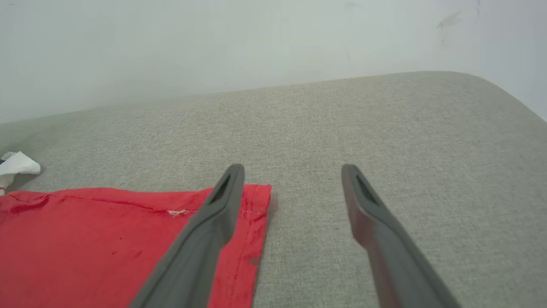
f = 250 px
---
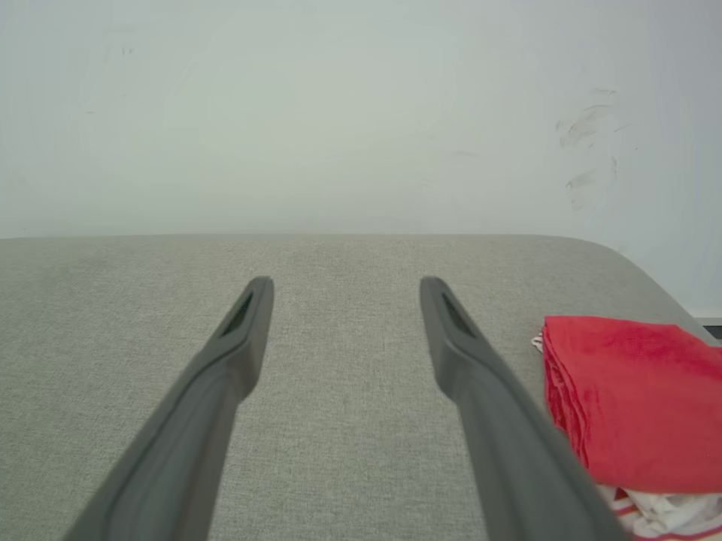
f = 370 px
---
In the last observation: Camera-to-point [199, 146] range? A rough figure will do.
64 cm
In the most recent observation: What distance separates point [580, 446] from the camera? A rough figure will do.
23 cm
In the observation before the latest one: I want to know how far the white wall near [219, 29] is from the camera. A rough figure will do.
49 cm
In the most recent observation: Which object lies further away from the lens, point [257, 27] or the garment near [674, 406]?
point [257, 27]
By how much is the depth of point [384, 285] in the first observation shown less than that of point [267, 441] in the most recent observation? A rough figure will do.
19 cm
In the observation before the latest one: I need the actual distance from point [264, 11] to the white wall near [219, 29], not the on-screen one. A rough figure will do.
10 cm
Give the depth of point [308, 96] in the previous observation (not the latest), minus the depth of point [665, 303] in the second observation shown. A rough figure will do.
-7 cm
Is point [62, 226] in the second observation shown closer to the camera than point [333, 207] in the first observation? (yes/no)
no
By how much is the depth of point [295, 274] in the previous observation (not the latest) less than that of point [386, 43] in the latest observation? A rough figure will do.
39 cm
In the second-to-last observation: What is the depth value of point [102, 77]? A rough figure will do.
57 cm
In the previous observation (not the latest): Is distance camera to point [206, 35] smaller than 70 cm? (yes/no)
yes
